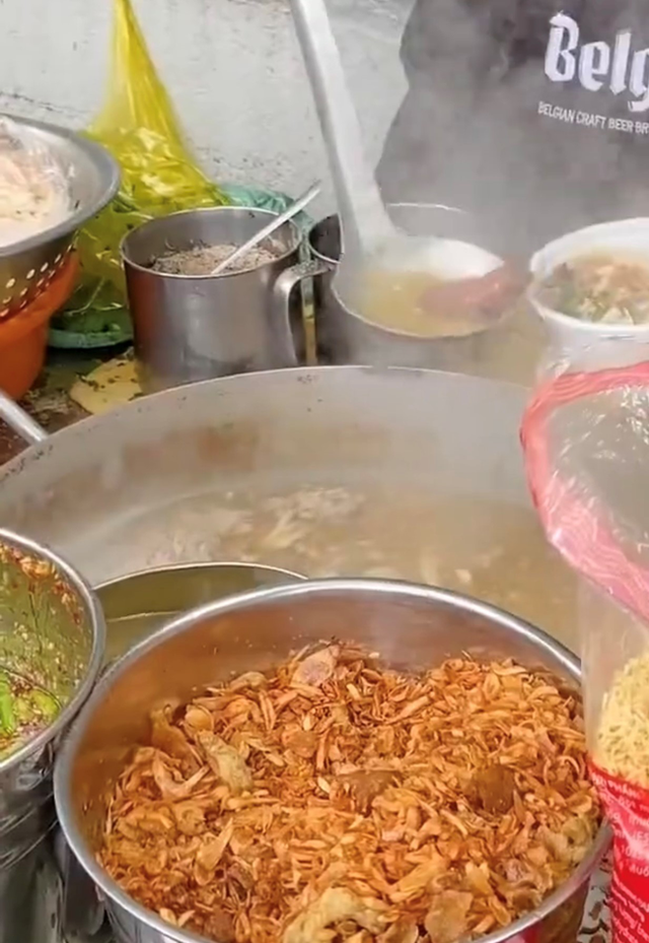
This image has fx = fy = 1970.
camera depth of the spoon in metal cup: 1.31 metres.
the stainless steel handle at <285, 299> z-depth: 1.24 metres.
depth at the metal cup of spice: 1.24 metres.
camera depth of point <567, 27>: 1.19 metres.
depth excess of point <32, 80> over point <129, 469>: 0.54 metres.
